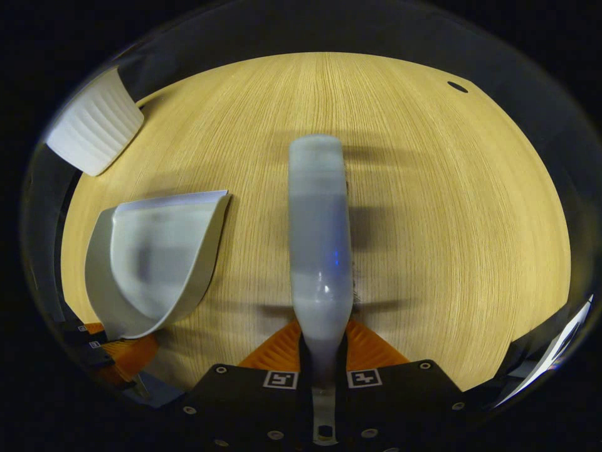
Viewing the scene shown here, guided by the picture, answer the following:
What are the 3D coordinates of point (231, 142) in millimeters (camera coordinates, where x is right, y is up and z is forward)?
(-77, 102, 192)

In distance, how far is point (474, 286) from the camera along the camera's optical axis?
121mm

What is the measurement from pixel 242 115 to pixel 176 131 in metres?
0.108

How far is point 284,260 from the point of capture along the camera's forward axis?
15.3cm

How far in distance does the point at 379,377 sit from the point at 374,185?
0.507 ft

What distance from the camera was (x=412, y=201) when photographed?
0.150m

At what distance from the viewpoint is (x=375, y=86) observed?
197 mm

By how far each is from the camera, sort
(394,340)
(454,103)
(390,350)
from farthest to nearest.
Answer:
(454,103), (394,340), (390,350)

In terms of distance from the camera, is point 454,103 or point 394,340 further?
point 454,103

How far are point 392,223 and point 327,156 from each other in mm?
78

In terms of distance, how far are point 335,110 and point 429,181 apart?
0.443 feet

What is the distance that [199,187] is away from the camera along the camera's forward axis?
182mm

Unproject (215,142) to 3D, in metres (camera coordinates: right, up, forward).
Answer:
(-0.099, 0.108, 0.196)

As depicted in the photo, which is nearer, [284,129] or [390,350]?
[390,350]

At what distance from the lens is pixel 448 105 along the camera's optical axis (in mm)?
177

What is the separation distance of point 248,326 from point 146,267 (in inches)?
5.61

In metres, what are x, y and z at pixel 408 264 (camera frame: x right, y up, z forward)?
(0.083, -0.034, 0.137)

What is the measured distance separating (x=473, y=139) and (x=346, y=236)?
0.766 ft

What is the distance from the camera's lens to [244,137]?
192 mm

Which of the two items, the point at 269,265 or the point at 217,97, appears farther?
the point at 217,97

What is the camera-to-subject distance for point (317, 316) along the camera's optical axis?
4.07 inches

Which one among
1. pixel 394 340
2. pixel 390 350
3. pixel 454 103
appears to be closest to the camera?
pixel 390 350

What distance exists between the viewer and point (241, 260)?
156 millimetres
